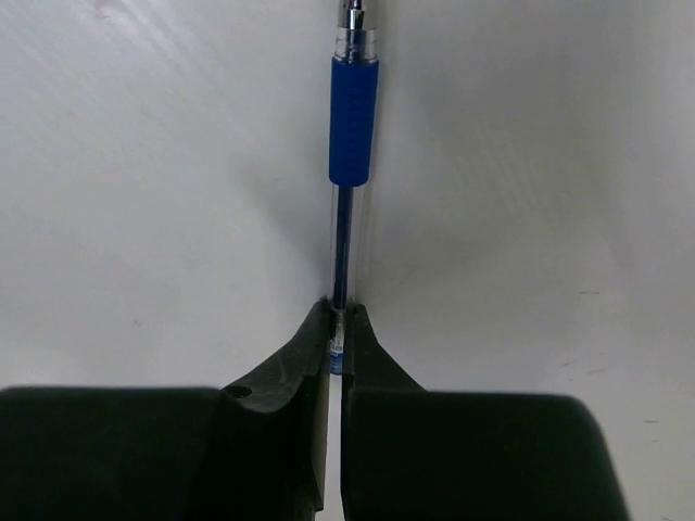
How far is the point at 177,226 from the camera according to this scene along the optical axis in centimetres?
12.8

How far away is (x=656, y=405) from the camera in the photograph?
0.181 metres

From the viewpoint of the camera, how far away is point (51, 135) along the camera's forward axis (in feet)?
0.360

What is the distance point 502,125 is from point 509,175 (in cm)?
1.5

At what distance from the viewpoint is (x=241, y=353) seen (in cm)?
16.8

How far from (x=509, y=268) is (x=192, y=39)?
0.350 feet

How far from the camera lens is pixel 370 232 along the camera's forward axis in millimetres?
126

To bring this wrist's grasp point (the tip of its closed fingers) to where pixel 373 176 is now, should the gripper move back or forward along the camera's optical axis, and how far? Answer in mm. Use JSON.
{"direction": "back", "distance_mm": 35}

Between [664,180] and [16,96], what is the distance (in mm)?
166

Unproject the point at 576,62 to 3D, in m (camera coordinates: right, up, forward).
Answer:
(0.048, 0.043, 0.093)

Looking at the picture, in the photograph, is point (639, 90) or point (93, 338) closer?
point (639, 90)

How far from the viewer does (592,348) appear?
0.518ft

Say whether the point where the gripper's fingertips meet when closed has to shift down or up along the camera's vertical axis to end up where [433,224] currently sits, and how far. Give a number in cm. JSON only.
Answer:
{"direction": "up", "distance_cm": 2.9}

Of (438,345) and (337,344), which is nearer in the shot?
(337,344)

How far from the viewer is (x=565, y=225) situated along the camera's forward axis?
0.122 metres

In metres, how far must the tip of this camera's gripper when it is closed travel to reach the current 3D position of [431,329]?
0.034

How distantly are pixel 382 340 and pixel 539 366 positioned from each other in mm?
63

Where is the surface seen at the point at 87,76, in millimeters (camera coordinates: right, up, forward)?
(-64, 43, 100)

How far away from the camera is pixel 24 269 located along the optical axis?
14.3cm

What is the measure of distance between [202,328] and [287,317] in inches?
1.33

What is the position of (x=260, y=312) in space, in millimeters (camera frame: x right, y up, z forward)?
(-34, -19, 152)

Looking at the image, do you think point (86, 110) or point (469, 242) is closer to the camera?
point (86, 110)

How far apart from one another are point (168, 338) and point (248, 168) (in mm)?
86

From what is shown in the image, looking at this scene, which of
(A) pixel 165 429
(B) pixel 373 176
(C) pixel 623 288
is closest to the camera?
(A) pixel 165 429

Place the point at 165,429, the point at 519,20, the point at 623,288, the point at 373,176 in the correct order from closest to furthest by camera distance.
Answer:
the point at 165,429 < the point at 519,20 < the point at 373,176 < the point at 623,288

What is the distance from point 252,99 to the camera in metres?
0.102

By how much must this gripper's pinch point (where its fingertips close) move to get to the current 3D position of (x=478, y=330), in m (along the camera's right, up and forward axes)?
(0.049, -0.007, 0.004)
